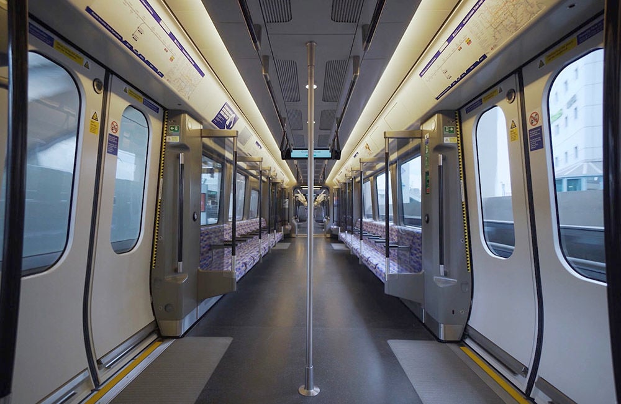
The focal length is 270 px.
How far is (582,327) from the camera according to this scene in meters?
1.78

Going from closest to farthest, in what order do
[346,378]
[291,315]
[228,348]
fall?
[346,378] < [228,348] < [291,315]

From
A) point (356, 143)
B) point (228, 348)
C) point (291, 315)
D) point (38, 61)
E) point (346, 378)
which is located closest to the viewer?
point (38, 61)

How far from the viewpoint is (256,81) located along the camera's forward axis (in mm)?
3361

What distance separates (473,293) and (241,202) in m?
6.38

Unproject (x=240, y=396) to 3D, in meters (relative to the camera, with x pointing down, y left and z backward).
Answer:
(1.48, 0.53, -2.06)

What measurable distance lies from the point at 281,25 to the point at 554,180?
252cm

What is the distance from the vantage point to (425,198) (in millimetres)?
3311

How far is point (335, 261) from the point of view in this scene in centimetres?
749

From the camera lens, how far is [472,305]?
2.97 metres

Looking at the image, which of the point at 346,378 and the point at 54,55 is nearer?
the point at 54,55

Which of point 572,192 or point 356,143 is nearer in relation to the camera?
point 572,192

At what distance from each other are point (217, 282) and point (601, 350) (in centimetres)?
348

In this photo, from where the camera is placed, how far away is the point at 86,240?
7.18 feet

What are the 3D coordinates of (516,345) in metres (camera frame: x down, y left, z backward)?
(1.23, -1.77, -2.32)

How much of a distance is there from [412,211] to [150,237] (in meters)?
3.95

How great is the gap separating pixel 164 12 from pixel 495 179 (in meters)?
3.47

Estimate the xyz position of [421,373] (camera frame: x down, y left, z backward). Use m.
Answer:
(1.51, -0.98, -2.38)

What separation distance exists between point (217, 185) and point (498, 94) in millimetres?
3848

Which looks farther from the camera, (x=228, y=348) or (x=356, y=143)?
(x=356, y=143)

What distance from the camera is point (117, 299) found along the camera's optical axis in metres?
2.53

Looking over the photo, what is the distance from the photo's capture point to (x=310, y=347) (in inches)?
81.0

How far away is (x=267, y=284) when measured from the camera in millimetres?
5207
